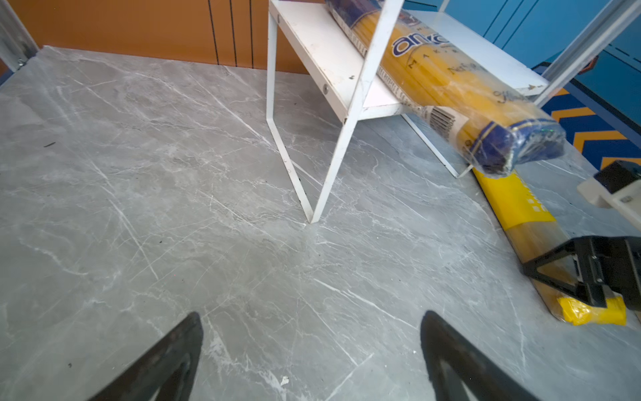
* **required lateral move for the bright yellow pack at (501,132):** right
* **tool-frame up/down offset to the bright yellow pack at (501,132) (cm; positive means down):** -6.0
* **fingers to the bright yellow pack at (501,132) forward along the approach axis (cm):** 7.0
